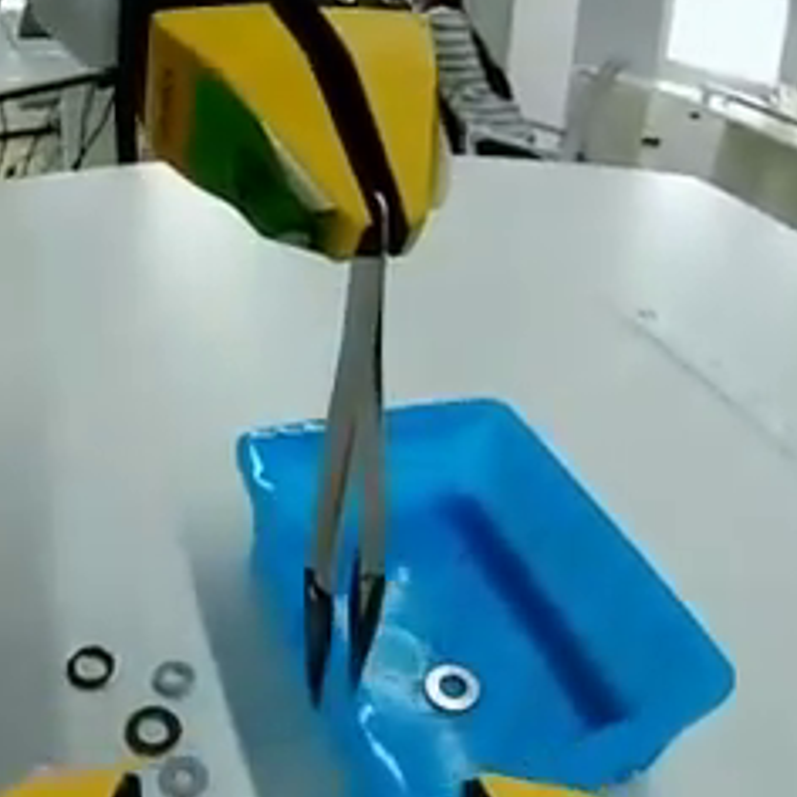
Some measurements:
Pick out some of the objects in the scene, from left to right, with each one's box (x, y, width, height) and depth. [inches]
1. black rubber ring: [125, 706, 57, 54], 8.9 in
2. metal washer: [422, 662, 61, 54], 9.7 in
3. white cabinet: [638, 95, 91, 84], 106.1 in

